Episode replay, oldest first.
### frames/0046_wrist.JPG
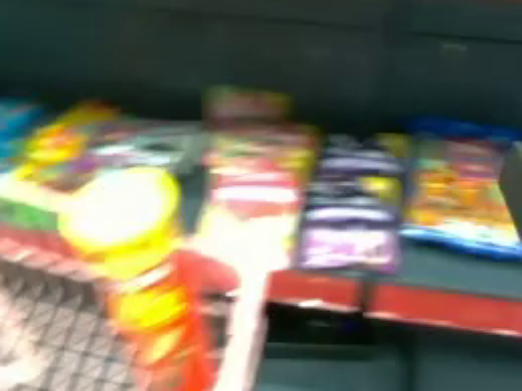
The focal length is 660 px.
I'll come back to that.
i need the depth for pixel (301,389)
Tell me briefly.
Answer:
115 cm or so.
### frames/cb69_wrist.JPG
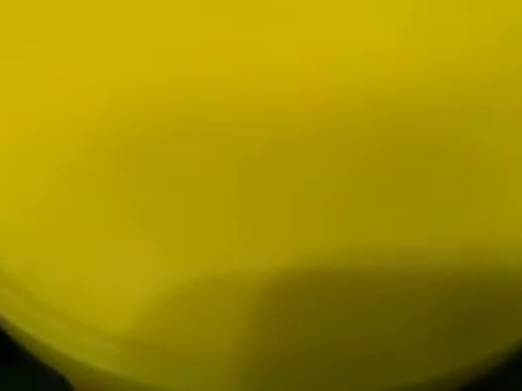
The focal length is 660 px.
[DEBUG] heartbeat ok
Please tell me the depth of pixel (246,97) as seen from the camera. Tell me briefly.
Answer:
It's 7 cm away.
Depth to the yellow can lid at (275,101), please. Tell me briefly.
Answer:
7 cm, roughly.
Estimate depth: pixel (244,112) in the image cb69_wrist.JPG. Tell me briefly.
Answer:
6 cm or so.
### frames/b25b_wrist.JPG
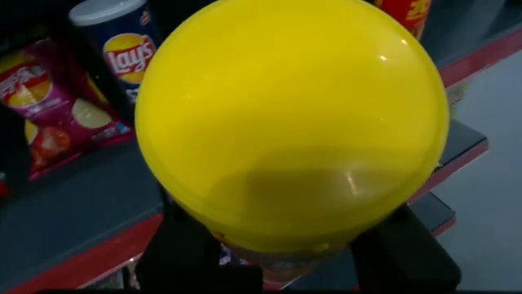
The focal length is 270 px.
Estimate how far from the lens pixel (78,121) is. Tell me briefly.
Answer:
Estimated at 40 cm.
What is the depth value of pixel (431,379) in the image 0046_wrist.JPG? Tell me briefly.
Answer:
118 cm or so.
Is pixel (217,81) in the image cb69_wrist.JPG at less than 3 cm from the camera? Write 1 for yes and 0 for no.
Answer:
0
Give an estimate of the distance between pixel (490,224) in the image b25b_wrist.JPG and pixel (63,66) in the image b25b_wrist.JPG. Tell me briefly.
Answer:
Around 156 cm, point to point.
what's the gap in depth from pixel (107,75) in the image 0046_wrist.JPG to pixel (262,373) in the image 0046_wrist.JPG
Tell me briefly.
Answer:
Pixel (262,373) in the image 0046_wrist.JPG is farther by 16 cm.
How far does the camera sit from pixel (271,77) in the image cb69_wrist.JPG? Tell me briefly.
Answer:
That's 7 cm.
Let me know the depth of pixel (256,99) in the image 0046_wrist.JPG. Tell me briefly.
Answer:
Approximately 99 cm.
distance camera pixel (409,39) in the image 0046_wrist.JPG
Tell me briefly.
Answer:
Close to 91 cm.
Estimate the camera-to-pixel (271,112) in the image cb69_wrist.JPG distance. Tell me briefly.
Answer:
Looks like 6 cm.
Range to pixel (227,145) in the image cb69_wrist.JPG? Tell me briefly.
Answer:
It's about 6 cm away.
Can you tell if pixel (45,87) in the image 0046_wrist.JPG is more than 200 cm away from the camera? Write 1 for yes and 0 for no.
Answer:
0
